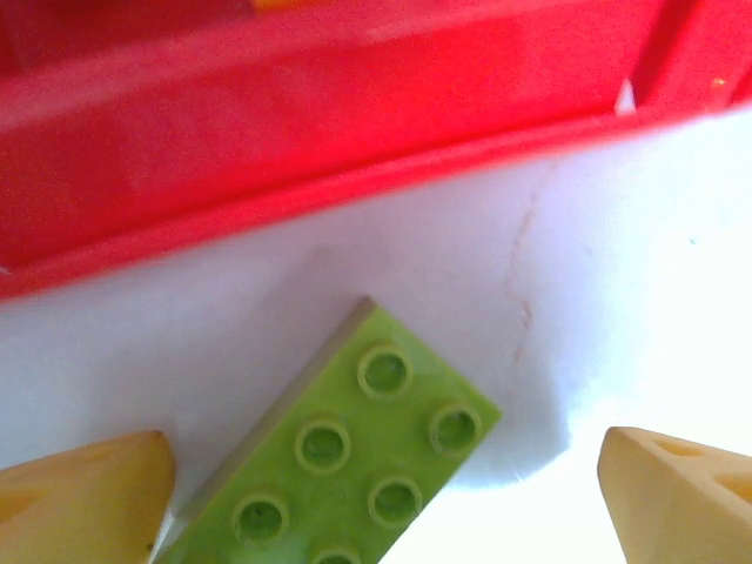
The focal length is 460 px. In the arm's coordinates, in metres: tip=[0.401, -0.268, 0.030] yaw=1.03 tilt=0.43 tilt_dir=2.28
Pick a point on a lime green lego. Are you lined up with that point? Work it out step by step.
Lime green lego: pixel (341, 465)
Where the gripper would land: (384, 453)
Error right in the picture ≈ -0.009 m
Error up in the picture ≈ 0.004 m
Picture right, in the arm's axes = (cos(yaw), sin(yaw)) = (cos(1.03), sin(1.03)) = (0.515, 0.857)
Picture up, in the arm's axes = (-sin(yaw), cos(yaw)) = (-0.857, 0.515)
Move = error right · picture right + error up · picture up = -0.009 · (0.515, 0.857) + 0.004 · (-0.857, 0.515) = (-0.008, -0.006) m
Target = tip + move = (0.401, -0.268) + (-0.008, -0.006) = (0.393, -0.274) m
Distance to move = √((-0.008)² + (-0.006)²) = 0.010 m
Lined up (within 0.02 m)? 0.010 < 0.02, so yes
